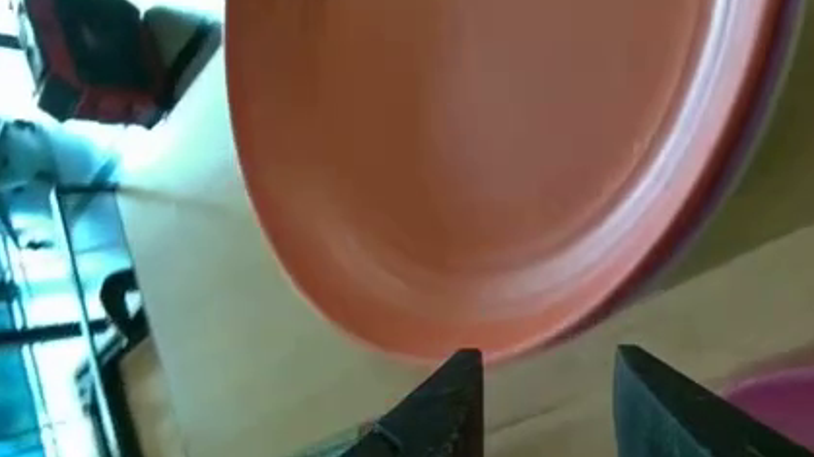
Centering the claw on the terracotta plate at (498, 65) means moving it one centimetre to the left and five centimetres up.
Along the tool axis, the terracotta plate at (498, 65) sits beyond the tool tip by nine centimetres.
